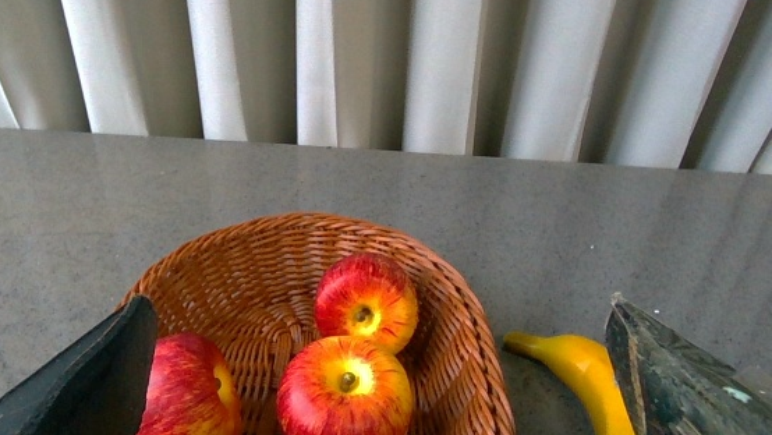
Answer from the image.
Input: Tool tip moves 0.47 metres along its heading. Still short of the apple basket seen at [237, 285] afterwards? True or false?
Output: False
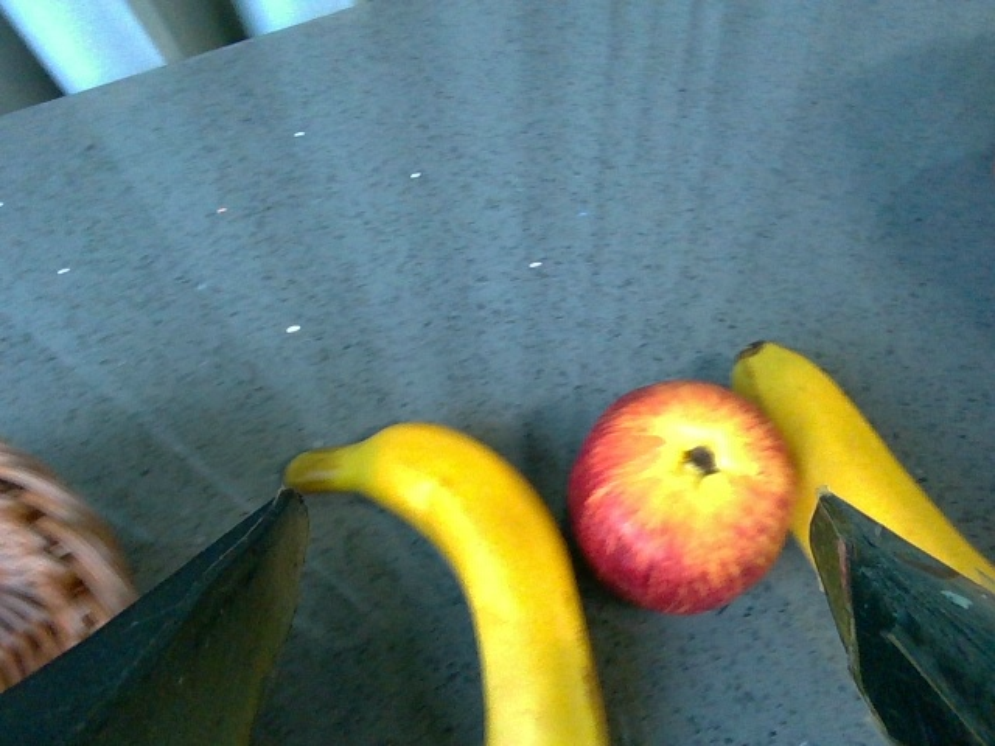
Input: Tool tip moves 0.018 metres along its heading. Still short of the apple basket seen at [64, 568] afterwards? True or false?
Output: True
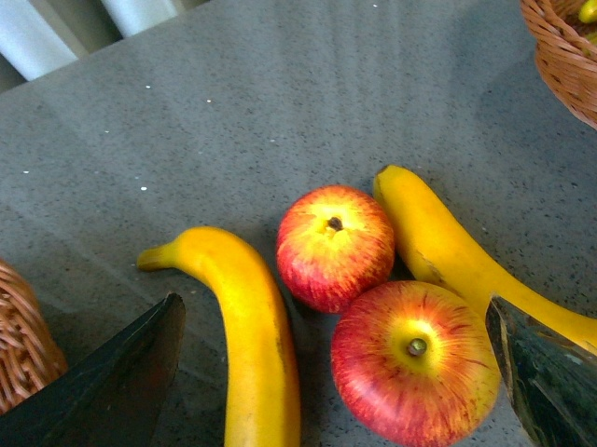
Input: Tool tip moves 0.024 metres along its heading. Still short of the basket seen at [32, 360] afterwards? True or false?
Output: True
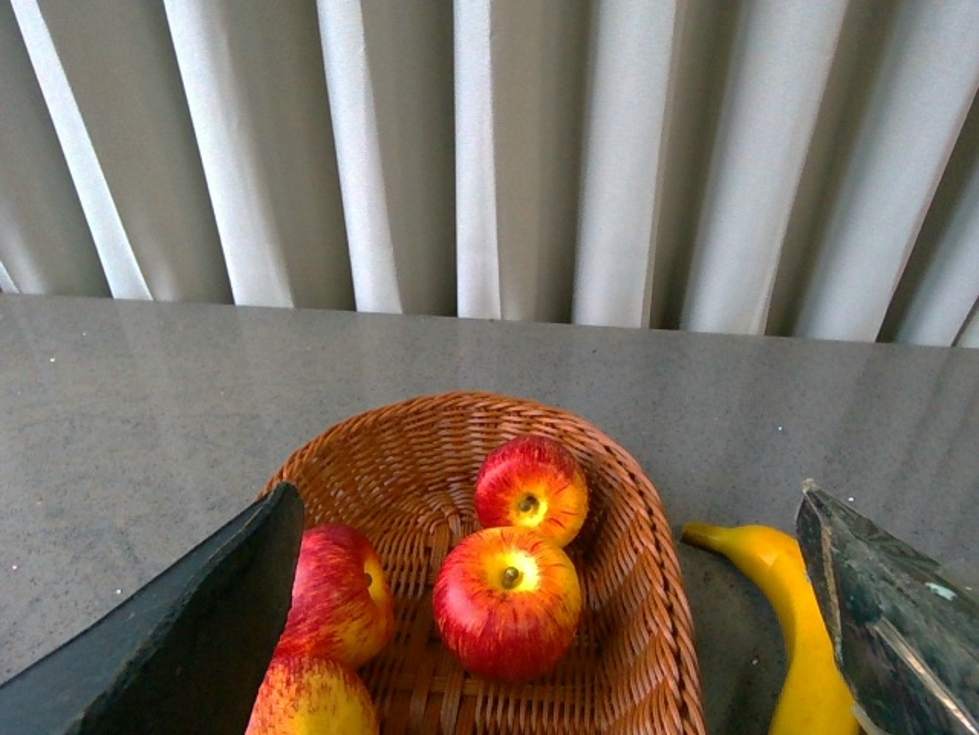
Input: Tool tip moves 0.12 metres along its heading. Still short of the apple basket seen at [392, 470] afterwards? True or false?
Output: True
